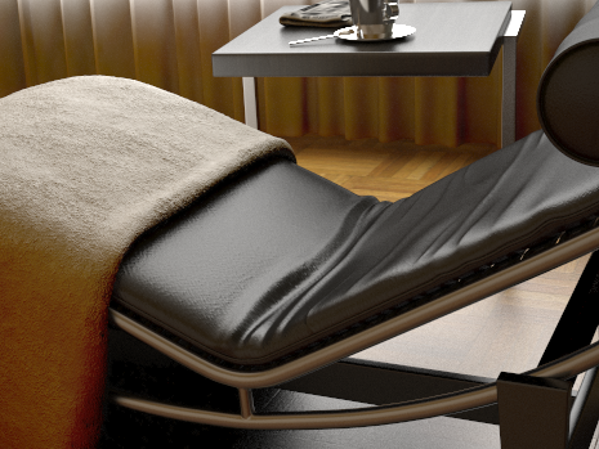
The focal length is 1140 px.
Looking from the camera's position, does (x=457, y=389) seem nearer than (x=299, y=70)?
Yes

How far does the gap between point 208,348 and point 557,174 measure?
46cm

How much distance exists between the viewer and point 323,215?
5.74 ft

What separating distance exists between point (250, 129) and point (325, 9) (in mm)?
538

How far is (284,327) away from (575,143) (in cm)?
43

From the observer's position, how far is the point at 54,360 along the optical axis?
144cm

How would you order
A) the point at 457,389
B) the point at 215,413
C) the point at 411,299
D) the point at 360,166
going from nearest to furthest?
the point at 411,299 → the point at 215,413 → the point at 457,389 → the point at 360,166

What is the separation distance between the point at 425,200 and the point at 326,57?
1.43 ft

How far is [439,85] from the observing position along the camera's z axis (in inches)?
121

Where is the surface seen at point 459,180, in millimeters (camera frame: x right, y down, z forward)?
(232, -64, 1678)

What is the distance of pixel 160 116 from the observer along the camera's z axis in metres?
1.83

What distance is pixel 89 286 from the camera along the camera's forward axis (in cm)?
141

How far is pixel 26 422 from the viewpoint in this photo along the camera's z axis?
150 centimetres

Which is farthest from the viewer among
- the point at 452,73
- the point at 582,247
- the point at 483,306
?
the point at 483,306

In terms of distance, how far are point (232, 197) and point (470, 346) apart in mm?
596

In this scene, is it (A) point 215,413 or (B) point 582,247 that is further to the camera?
(A) point 215,413

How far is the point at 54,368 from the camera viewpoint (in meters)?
1.44

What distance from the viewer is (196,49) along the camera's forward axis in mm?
3360

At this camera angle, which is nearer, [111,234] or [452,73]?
[111,234]

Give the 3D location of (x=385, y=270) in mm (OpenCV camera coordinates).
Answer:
(99, 53, 1315)

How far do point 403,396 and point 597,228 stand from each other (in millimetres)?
566

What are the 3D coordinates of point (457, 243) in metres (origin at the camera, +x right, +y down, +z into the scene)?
(0.17, 0.02, 1.25)

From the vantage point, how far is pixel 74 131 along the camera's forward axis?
1.70 m
